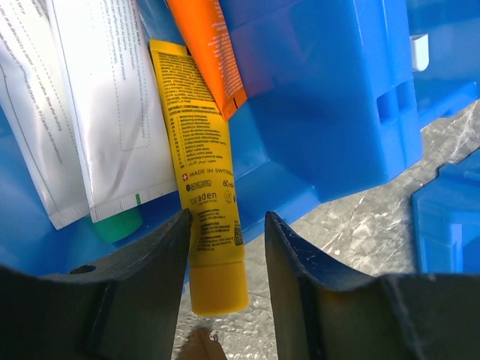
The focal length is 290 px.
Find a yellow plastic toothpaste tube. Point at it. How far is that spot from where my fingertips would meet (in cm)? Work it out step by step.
Where the fingertips would meet: at (227, 216), depth ≈ 14.9 cm
Yellow plastic toothpaste tube: at (199, 136), depth ≈ 14.9 cm
Forward = object depth − fingertip depth = 14.9 − 14.9 = 0.0 cm
Right of the fingertips ≈ -1.4 cm
Down from the fingertips ≈ -4.0 cm
Total distance = √(forward² + right² + down²) = √(0.0² + (-1.4)² + (-4.0)²) = 4.2 cm
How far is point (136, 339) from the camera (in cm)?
7.4
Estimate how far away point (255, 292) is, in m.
0.26
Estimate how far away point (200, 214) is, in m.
0.14
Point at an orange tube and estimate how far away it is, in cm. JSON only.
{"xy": [199, 19], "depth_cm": 14.7}
